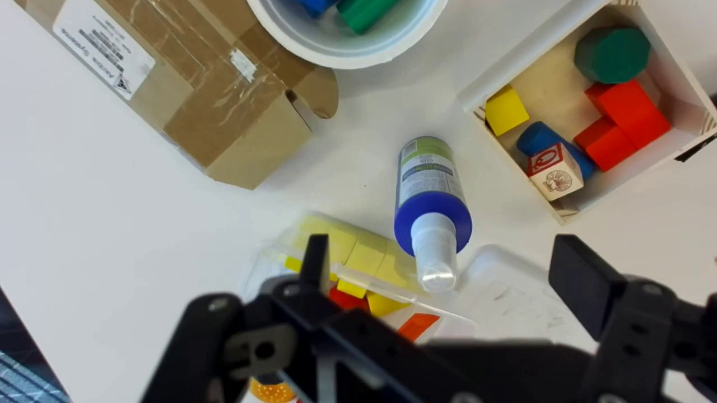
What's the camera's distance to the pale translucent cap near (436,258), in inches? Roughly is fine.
9 in
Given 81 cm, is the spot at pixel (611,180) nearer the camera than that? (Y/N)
Y
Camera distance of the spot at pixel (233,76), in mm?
316 mm
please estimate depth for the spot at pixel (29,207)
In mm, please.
468 mm
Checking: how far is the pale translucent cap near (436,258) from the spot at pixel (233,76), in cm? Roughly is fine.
21 cm
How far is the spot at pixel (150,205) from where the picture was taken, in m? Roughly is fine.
0.45 m
